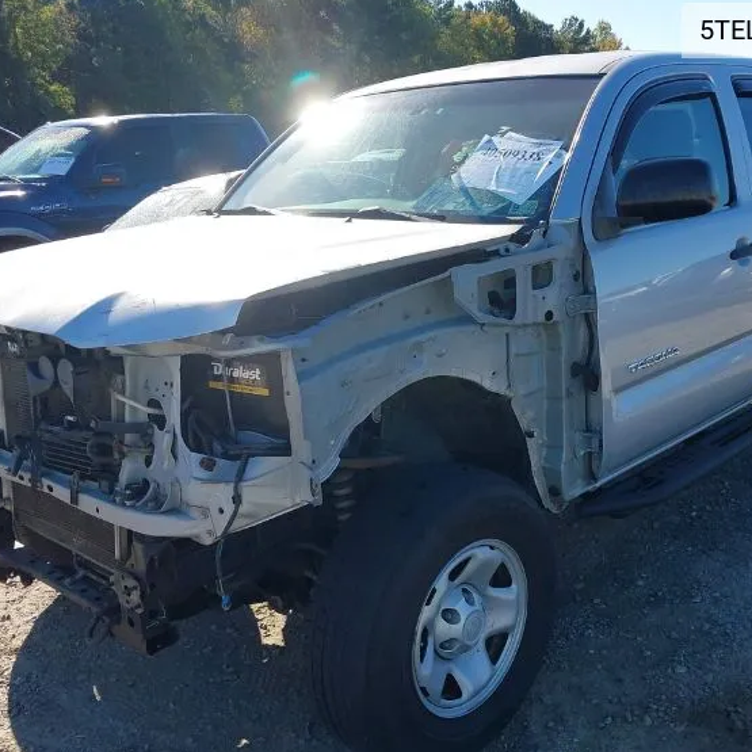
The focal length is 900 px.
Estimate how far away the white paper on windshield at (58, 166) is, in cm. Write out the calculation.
Opposite edges: (40, 167), (71, 165)
Real size: about 29.3 cm
Size in the image = sqrt((71 - 40)^2 + (167 - 165)^2) = 31 px
Depth = focal length * real size / size in the image = 900 * 29.3 / 31 = 850.6 cm
